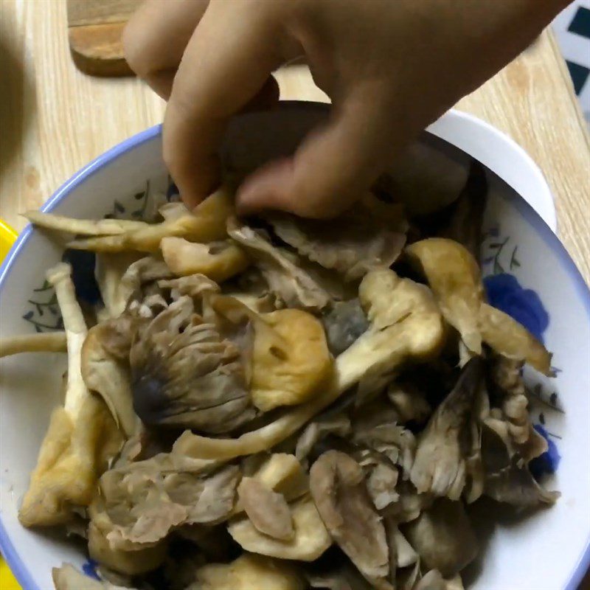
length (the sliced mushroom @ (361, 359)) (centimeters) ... 10.0
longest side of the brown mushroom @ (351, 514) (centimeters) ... 4.9
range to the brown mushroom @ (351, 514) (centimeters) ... 35.8
